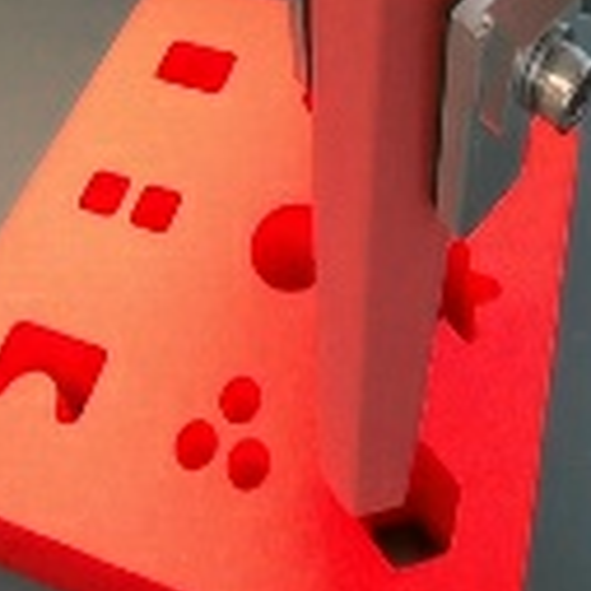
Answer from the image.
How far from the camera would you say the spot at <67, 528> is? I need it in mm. 255
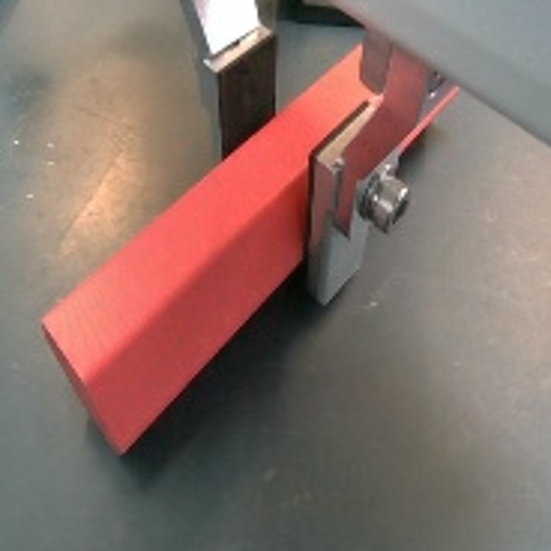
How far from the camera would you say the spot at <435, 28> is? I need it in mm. 64
